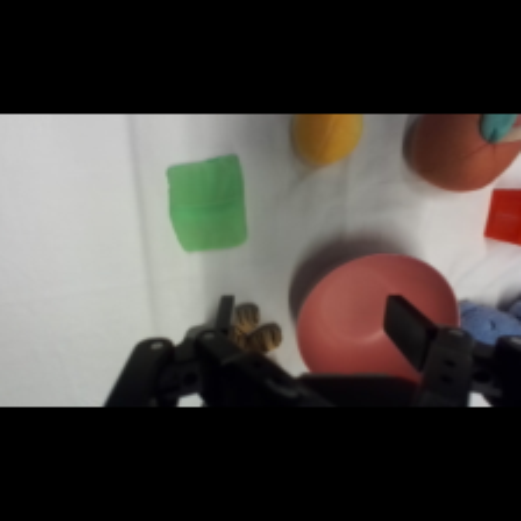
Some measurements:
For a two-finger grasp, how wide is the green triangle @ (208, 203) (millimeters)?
73 mm.
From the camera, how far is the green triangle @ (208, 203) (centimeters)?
28.5 cm.
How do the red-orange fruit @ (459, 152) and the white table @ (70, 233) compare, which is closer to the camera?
The red-orange fruit.
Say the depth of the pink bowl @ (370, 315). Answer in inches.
14.3 in.
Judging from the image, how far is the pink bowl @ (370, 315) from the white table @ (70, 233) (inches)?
15.0 in.
